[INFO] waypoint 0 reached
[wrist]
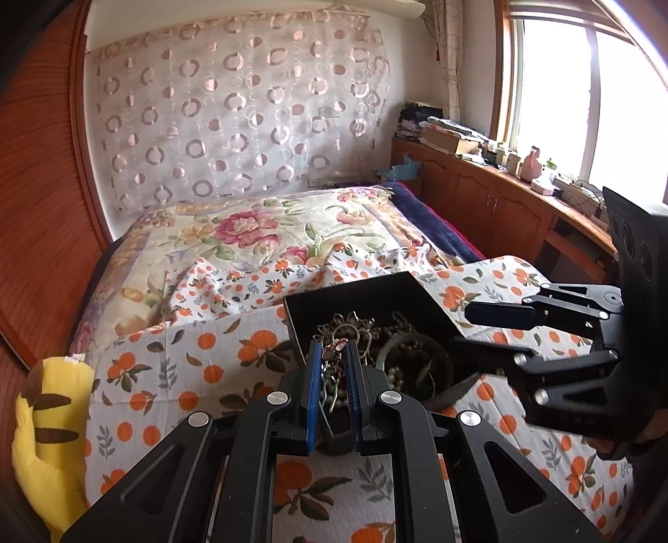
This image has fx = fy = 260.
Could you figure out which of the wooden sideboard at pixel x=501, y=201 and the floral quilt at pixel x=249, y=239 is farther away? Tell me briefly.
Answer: The wooden sideboard is the farther one.
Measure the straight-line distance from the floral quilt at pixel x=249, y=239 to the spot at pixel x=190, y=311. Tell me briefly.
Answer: Roughly 43.1 centimeters.
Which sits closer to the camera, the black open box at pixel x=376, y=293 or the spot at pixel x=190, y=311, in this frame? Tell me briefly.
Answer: Pretty sure it's the black open box at pixel x=376, y=293.
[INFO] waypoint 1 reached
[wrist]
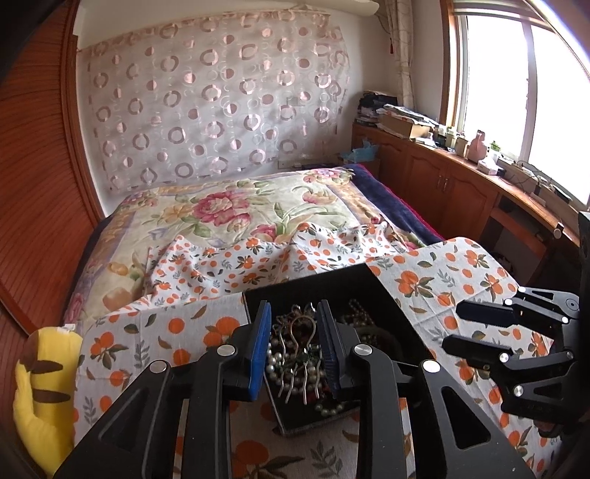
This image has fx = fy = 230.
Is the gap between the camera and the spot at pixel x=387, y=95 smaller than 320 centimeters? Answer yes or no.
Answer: yes
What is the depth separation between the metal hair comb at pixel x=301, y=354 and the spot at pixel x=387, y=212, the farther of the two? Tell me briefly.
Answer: 79.1 centimeters farther.
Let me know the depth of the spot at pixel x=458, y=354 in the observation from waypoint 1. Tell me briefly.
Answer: 11.3 centimeters from the camera.
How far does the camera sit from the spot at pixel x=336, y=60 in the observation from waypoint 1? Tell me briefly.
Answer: It's 146.1 centimeters away.
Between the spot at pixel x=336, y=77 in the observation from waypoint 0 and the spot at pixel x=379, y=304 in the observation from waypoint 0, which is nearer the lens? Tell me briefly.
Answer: Should be the spot at pixel x=379, y=304 in the observation from waypoint 0.
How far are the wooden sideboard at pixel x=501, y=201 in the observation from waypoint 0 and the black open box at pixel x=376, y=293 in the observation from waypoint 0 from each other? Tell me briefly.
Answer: About 138.5 centimeters, straight-line.
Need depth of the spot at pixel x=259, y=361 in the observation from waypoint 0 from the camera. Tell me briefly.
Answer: It's 23.2 centimeters away.
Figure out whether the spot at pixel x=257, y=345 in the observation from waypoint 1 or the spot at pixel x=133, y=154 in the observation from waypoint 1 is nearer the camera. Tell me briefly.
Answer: The spot at pixel x=257, y=345 in the observation from waypoint 1 sits closer.
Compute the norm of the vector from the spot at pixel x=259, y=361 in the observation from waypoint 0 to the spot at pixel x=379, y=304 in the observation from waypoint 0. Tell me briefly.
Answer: Straight line: 13.0 centimeters.
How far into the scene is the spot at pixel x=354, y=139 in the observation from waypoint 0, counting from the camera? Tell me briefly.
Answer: It's roughly 183.5 centimeters from the lens.
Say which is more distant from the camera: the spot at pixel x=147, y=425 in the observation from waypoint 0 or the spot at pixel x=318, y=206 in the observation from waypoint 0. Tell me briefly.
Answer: Farther: the spot at pixel x=318, y=206 in the observation from waypoint 0
